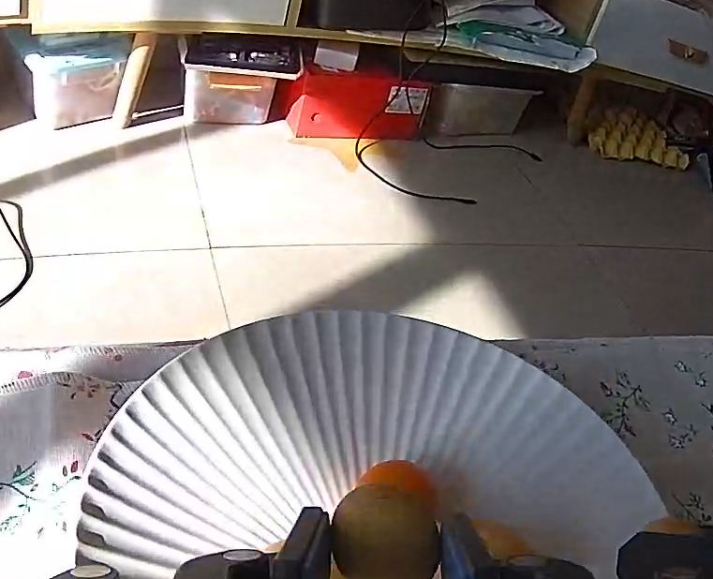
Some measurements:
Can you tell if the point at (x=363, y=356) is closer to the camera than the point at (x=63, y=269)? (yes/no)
Yes
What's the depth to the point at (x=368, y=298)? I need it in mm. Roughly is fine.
864 millimetres
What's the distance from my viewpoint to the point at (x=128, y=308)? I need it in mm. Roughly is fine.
754 millimetres
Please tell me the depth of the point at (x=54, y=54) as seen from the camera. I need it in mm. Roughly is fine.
934 millimetres
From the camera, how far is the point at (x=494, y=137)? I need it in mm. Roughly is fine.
1297 millimetres
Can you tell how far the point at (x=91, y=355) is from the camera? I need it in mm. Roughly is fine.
272 millimetres
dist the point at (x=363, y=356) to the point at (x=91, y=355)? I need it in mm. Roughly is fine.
112 millimetres
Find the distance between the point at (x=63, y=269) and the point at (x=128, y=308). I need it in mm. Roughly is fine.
106 millimetres
